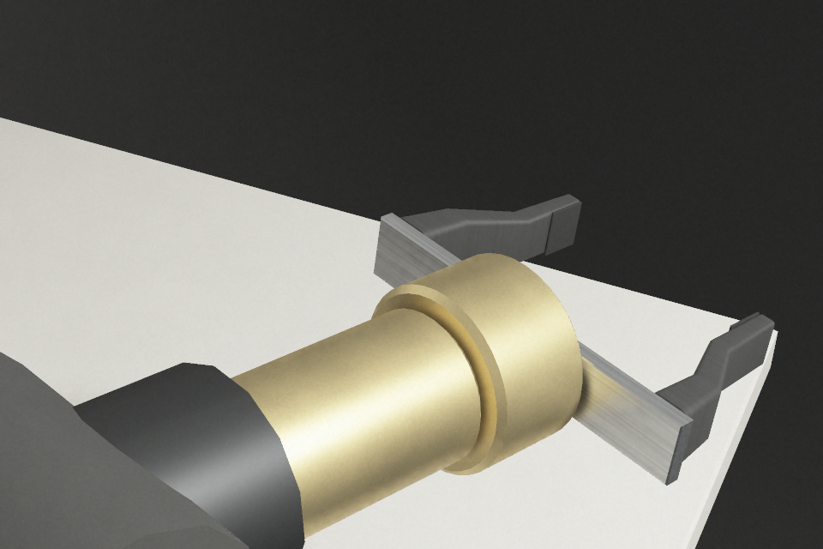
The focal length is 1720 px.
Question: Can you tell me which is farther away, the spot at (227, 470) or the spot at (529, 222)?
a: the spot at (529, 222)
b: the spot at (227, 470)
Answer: a

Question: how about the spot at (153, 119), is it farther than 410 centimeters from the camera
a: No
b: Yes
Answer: a

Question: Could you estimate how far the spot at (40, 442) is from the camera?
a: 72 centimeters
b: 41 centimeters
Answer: b

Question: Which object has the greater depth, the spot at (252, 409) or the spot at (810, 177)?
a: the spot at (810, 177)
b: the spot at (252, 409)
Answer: a

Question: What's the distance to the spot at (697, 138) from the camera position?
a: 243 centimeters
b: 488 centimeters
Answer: a

